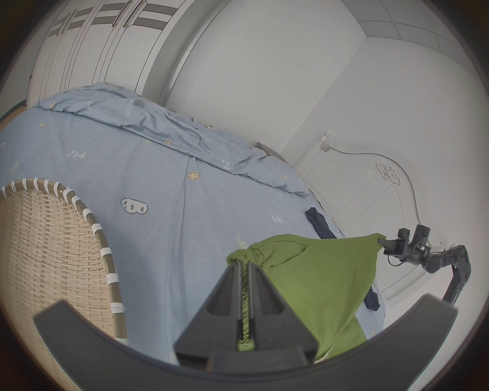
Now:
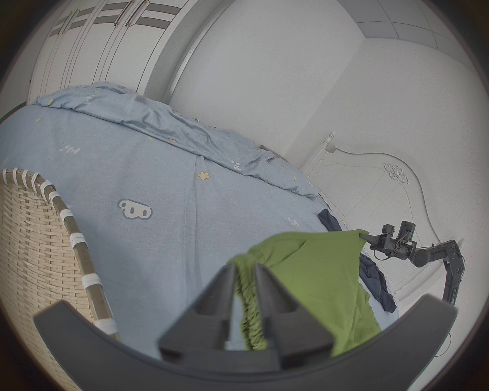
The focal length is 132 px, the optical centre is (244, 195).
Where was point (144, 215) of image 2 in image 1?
[141, 211]
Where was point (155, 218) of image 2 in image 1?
[150, 213]
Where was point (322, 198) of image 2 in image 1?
[314, 196]
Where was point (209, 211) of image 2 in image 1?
[195, 207]
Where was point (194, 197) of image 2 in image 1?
[183, 196]
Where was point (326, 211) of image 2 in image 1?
[313, 208]
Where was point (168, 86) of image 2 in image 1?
[165, 85]
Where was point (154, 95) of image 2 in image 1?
[152, 94]
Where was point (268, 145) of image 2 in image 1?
[265, 143]
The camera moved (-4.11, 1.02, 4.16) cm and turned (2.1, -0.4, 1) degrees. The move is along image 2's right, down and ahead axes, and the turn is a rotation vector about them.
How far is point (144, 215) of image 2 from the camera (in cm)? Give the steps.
In image 1: (141, 211)
Lens distortion: too large to triangulate
Depth ≈ 16.0 cm
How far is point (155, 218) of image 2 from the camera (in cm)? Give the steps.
In image 1: (150, 213)
Lens distortion: too large to triangulate
Depth ≈ 16.9 cm
